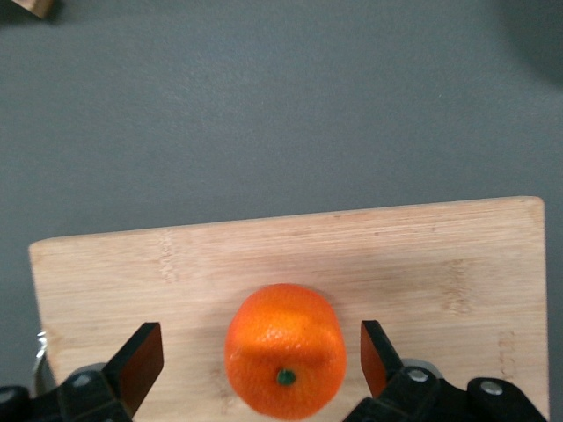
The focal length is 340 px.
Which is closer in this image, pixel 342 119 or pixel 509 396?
pixel 509 396

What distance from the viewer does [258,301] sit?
18.7 cm

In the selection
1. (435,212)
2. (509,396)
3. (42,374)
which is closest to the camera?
(509,396)

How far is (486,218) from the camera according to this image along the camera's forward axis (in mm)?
211

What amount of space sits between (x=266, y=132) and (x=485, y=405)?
183 mm

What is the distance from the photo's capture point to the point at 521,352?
21.8cm

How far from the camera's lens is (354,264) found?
0.710 feet

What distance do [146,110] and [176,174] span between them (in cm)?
4.7

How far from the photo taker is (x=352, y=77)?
22.0cm

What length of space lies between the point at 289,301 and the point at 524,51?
215mm

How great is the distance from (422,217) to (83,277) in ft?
0.731

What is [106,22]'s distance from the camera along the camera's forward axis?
221 mm

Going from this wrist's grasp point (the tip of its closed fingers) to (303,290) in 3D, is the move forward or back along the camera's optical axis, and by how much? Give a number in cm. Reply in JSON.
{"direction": "forward", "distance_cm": 3.5}

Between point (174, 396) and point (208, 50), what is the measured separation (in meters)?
0.233

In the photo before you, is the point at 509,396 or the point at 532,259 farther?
the point at 532,259

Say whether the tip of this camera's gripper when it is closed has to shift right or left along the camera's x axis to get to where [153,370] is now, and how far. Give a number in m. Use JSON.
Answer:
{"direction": "left", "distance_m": 0.044}

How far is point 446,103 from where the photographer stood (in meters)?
0.220

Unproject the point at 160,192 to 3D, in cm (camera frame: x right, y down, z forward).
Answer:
(-8.4, -1.5, 23.1)

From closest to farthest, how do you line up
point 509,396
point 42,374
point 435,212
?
point 509,396 < point 435,212 < point 42,374

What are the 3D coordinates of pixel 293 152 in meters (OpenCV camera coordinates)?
(0.006, -0.041, 0.226)

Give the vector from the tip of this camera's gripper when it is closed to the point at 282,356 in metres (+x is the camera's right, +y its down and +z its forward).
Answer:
(0.010, 0.008, 0.004)

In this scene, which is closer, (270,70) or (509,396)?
(509,396)

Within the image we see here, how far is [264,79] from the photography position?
222 millimetres

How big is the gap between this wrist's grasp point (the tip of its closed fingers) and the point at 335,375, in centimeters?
4.2

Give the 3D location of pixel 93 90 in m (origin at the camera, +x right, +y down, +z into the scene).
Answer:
(-0.127, -0.083, 0.226)

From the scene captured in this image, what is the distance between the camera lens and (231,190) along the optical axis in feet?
0.753

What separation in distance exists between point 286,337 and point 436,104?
0.567 ft
